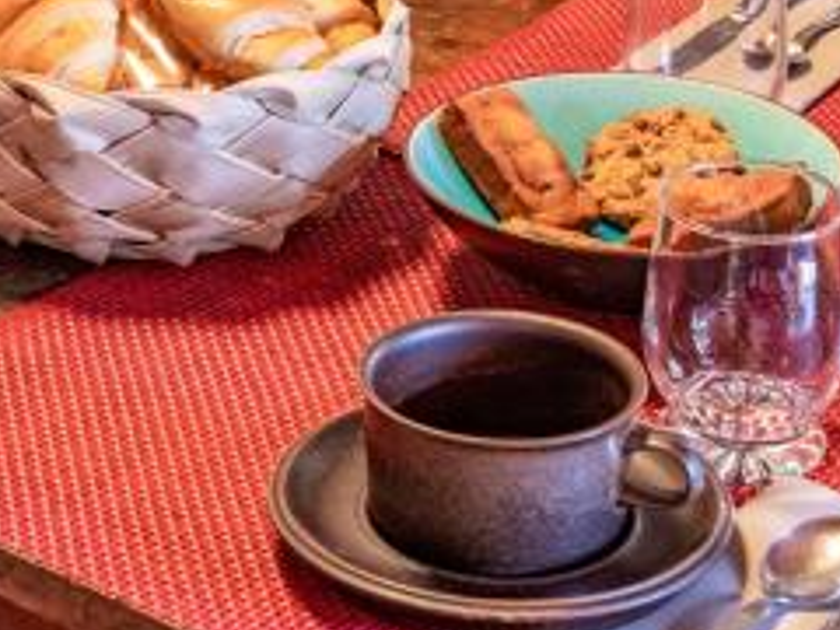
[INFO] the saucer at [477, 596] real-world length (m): 0.17
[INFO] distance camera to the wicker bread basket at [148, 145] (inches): 72
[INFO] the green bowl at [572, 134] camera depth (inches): 77
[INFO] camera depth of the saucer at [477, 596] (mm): 1614
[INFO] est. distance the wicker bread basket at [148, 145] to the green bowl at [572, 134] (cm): 24
